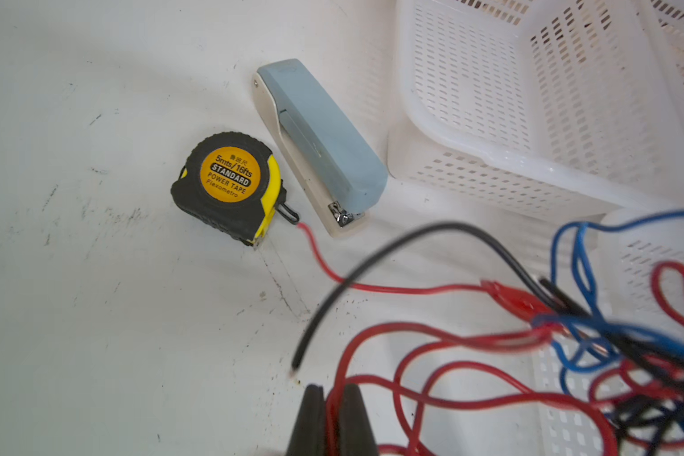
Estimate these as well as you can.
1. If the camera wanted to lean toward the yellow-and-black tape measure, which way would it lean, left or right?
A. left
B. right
A.
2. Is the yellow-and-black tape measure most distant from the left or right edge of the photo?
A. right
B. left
A.
